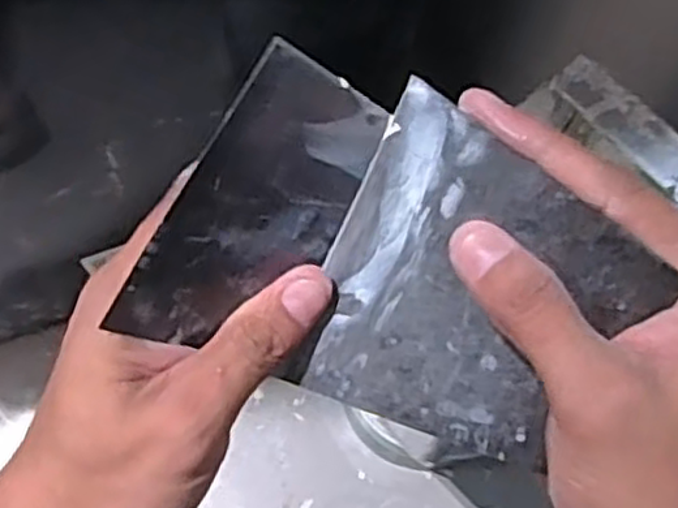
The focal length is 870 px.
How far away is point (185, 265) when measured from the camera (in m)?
0.258

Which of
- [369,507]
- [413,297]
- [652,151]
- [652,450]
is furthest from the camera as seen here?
[369,507]

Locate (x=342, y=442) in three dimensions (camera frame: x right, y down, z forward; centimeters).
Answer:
(0.3, 18.8, 86.9)

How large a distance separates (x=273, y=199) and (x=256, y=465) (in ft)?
2.132

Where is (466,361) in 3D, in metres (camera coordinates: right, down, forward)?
(0.041, 0.035, 0.281)

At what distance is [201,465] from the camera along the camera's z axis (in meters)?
0.265

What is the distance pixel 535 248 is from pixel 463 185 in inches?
1.14

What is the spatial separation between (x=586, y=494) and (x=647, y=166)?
11.47 inches

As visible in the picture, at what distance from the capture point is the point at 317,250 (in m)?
0.285

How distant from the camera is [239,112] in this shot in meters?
0.232

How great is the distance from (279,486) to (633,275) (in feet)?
2.154

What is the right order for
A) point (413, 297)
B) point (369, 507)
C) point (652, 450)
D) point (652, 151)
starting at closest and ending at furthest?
point (652, 450) → point (413, 297) → point (652, 151) → point (369, 507)

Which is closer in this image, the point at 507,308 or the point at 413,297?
the point at 507,308

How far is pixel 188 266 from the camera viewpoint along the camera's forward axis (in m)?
0.259

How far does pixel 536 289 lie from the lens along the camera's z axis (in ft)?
0.825

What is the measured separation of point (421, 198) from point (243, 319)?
0.225 feet

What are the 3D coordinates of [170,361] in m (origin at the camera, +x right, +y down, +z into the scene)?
(-0.052, 0.033, 0.270)

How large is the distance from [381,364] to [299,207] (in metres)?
0.060

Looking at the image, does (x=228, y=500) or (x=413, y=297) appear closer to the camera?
(x=413, y=297)

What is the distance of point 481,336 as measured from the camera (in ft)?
0.915

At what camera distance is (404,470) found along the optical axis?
2.813 ft

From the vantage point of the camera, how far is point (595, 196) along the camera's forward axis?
0.251m

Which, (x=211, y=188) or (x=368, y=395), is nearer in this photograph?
(x=211, y=188)
